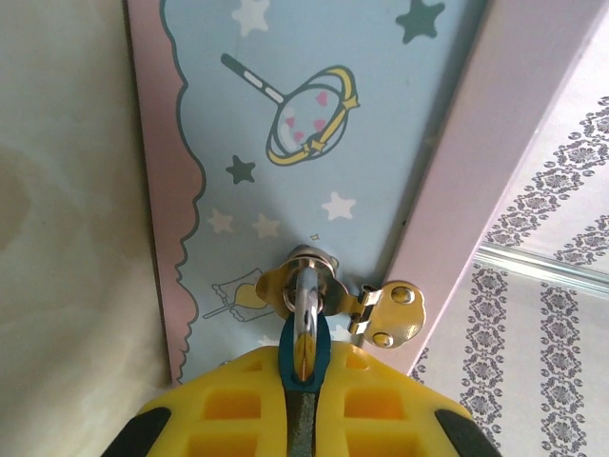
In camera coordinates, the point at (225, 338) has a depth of twelve centimetres.
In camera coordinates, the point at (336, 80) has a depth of seven centimetres.
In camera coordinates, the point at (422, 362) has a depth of sixty-eight centimetres.
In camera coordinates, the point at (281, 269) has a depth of nine centimetres.
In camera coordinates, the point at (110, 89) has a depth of seven centimetres.
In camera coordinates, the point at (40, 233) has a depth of seven centimetres.
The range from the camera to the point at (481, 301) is seventy-four centimetres.
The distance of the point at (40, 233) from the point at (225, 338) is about seven centimetres.
